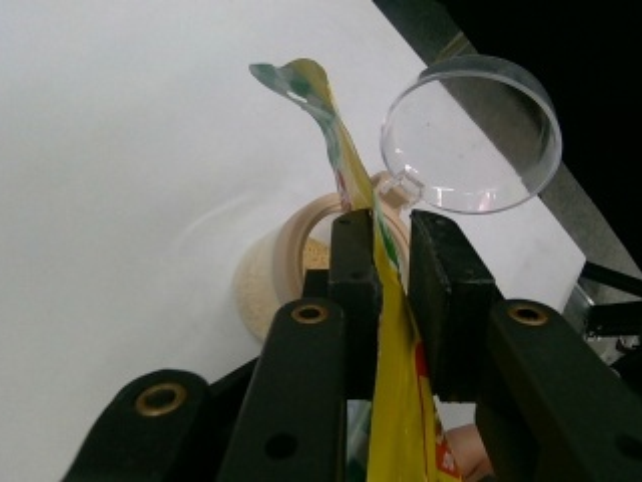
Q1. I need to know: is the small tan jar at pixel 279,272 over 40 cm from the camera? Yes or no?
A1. No.

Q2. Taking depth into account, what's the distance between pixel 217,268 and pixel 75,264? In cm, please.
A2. 7.9

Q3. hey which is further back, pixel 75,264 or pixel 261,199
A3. pixel 261,199

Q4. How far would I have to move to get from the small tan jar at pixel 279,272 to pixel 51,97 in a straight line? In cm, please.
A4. 18.0

